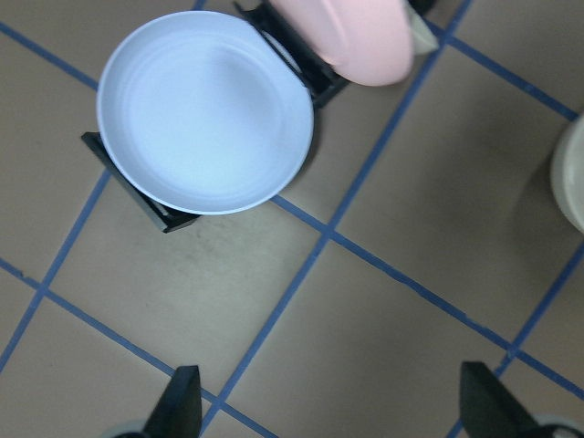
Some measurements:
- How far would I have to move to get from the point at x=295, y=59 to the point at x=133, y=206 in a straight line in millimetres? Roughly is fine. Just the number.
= 241
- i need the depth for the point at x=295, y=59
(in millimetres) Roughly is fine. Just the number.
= 416
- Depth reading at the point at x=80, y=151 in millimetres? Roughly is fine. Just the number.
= 478
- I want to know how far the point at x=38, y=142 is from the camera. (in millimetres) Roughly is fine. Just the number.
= 480
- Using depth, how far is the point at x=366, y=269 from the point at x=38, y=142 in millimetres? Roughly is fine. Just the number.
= 398
